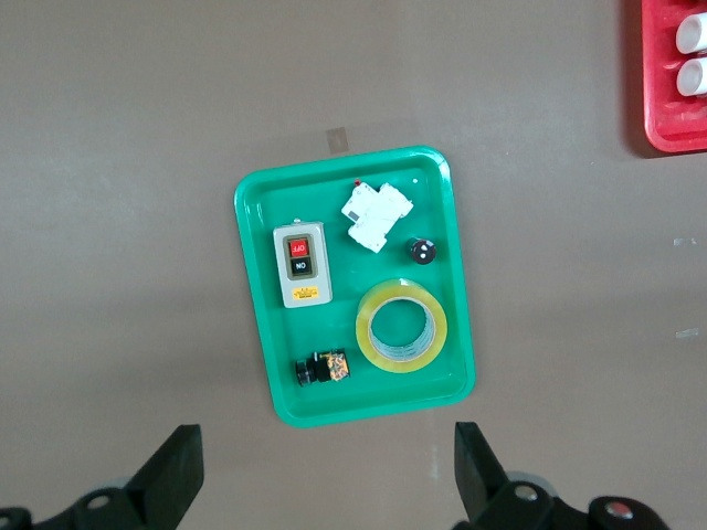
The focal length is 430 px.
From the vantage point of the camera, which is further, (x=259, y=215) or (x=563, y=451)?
(x=563, y=451)

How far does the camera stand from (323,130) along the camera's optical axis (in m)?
0.53

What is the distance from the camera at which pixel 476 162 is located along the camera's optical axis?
0.54m

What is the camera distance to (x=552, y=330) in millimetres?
578

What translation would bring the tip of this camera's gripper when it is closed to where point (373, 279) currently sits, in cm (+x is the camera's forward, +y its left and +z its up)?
(39.5, -3.2, 4.9)

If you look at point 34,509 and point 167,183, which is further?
point 34,509

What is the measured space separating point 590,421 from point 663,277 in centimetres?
22.1

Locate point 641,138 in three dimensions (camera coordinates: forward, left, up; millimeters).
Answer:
(545, -365, 169)

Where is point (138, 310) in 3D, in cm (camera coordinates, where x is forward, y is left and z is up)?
(55.9, 28.6, -5.4)

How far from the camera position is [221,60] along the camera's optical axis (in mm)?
518

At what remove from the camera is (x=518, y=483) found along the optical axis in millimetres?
110

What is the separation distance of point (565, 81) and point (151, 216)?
1.799ft

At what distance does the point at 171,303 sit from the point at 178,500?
1.535ft

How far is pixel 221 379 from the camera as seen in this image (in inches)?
22.62

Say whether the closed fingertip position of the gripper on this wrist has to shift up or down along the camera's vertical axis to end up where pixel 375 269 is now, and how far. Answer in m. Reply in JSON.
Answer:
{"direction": "up", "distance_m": 0.062}

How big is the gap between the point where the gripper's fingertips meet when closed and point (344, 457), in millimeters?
475

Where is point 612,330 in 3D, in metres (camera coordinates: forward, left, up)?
(0.580, -0.349, -0.083)

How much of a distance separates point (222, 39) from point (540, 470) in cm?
71.4

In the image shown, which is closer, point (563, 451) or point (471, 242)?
point (471, 242)

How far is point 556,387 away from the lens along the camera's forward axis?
589mm

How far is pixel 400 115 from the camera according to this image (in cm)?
53.2

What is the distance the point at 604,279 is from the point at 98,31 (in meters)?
0.71

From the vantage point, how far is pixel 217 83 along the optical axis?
521 millimetres

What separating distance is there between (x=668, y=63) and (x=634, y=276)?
0.27 meters

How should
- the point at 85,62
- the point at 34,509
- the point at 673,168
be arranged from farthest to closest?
the point at 34,509 → the point at 673,168 → the point at 85,62

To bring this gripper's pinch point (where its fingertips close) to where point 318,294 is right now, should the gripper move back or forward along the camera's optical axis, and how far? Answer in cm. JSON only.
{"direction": "forward", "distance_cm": 34.5}

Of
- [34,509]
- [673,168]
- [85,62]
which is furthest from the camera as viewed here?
[34,509]
